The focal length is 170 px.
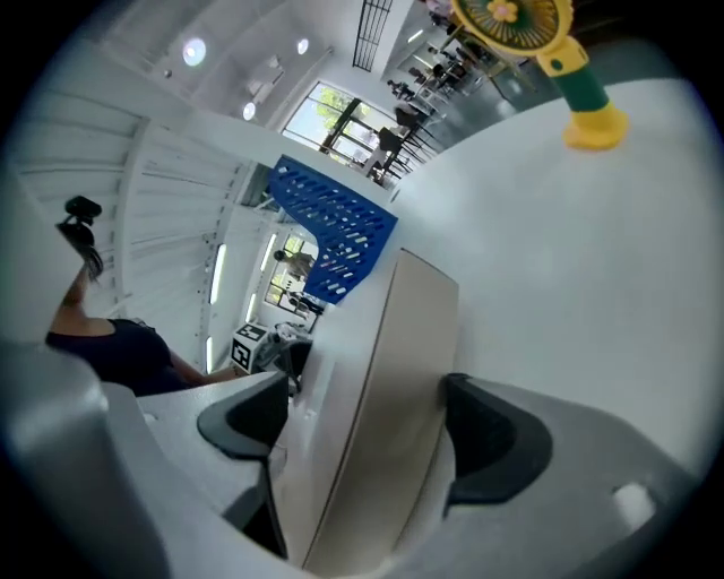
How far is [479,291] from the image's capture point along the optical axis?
0.397 ft

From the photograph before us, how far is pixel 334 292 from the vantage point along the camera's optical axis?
15.79 inches

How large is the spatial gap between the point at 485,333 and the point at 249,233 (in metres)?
5.00

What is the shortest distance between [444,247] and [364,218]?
0.783 ft

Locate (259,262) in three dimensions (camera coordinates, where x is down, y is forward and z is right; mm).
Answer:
(-832, 4586, -3116)

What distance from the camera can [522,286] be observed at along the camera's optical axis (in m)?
0.09

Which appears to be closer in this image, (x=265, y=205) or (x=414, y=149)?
(x=265, y=205)

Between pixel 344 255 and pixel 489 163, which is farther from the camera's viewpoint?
pixel 344 255

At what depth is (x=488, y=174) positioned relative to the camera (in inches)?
6.20

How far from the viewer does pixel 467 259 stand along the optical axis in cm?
14.7

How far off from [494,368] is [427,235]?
20.3 cm

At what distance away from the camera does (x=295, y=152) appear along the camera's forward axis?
104.3cm

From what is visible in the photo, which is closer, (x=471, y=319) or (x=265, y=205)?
(x=471, y=319)

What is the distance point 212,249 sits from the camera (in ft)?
8.38

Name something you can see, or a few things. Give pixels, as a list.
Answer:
- folder (363, 418)

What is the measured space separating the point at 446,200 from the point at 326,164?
1284mm

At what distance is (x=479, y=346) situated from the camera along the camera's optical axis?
4.01 inches

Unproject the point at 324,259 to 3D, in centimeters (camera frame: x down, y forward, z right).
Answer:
(-7.1, 37.8, -9.2)
